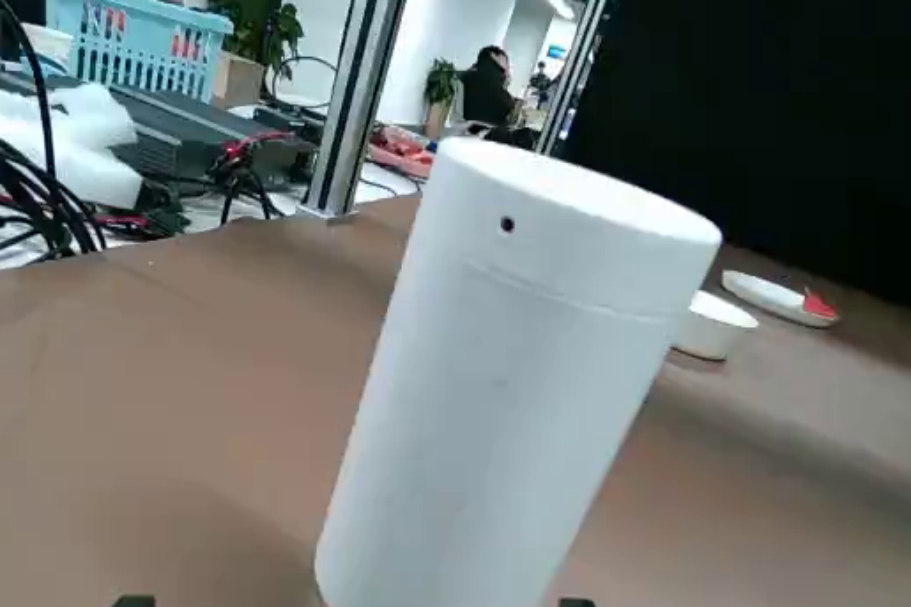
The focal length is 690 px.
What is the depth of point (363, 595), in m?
0.160
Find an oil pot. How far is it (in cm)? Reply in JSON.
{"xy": [510, 393], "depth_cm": 13.1}
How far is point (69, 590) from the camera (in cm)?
23.6
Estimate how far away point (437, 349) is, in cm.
13.5
